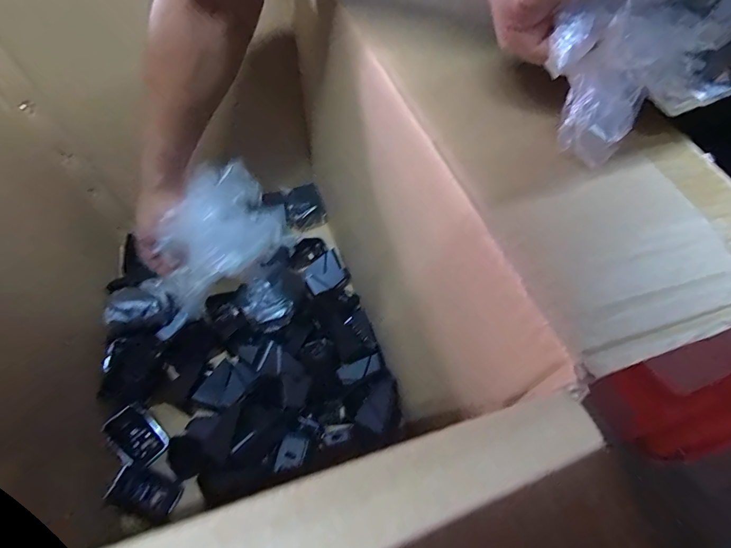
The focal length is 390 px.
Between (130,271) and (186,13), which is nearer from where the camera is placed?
(186,13)

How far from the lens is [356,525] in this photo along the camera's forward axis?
12.3cm

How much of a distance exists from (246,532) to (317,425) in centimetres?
39.6

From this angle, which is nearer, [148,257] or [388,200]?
[388,200]

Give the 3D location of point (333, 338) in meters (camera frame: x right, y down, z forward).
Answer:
(-0.045, 0.090, 0.545)

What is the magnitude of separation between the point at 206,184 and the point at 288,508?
46.2cm

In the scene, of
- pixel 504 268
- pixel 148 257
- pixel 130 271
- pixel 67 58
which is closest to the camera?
pixel 504 268

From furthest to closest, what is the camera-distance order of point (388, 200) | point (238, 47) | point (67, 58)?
point (67, 58) > point (238, 47) > point (388, 200)

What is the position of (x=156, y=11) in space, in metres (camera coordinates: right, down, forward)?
(-0.176, -0.221, 0.329)

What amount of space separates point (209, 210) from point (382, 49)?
1.068ft

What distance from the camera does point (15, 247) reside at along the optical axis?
0.560 m

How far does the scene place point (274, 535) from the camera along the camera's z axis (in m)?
0.119

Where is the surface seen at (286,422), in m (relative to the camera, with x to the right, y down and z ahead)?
(-0.092, 0.173, 0.456)

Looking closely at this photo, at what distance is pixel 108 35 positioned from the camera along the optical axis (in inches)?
17.76

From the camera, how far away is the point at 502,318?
191 millimetres

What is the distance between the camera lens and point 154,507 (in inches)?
17.61

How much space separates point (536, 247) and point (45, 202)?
651 mm

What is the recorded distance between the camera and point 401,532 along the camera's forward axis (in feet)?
0.400

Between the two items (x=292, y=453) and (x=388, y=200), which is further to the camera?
(x=292, y=453)

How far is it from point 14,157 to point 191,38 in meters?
0.322

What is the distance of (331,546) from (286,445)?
0.361 meters

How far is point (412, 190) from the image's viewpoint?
25.4 cm

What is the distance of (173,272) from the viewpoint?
53.2cm
